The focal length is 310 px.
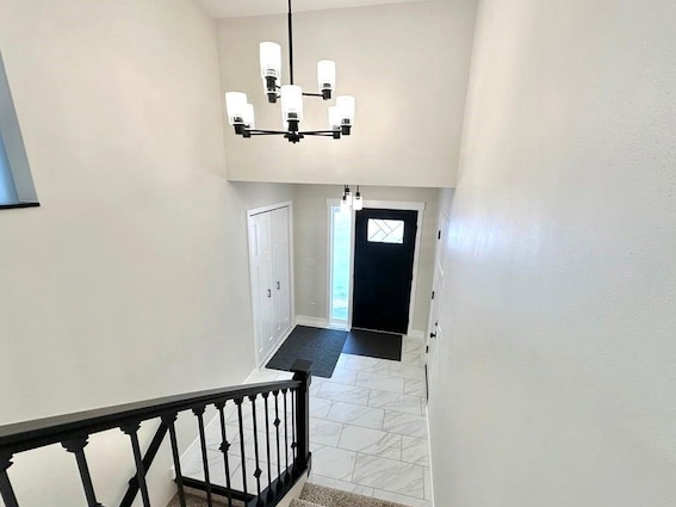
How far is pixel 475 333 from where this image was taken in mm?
1523

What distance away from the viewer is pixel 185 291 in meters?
2.67

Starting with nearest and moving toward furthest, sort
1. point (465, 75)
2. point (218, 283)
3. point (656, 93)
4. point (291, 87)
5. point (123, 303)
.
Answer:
point (656, 93) < point (291, 87) < point (123, 303) < point (465, 75) < point (218, 283)

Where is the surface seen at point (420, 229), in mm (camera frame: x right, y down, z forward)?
(1243, -358, 4660)

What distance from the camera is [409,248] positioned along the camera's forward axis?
4.82 m

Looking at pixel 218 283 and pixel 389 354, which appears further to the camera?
pixel 389 354

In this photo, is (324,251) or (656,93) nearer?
(656,93)

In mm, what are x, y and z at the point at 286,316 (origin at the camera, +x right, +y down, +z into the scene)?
(-838, 1043, 5163)

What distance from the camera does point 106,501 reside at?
6.54 ft

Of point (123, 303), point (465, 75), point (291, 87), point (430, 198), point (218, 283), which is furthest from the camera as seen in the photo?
point (430, 198)

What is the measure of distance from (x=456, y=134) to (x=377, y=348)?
10.8 ft

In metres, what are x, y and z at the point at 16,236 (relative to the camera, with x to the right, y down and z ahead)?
(-1.48, -0.08, 1.48)

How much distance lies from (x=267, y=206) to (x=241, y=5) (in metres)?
2.12

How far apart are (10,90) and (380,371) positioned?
166 inches

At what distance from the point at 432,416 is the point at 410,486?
1.98ft

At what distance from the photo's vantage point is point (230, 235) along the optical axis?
132 inches

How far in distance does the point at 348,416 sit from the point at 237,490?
50.7 inches

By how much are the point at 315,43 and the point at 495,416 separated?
9.82 ft

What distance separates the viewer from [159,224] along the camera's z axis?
2.35 meters

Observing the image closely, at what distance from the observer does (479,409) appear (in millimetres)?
1313

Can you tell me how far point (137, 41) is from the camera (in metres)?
2.06

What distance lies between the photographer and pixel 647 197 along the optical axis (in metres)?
0.46

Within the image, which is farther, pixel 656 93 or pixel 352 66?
pixel 352 66
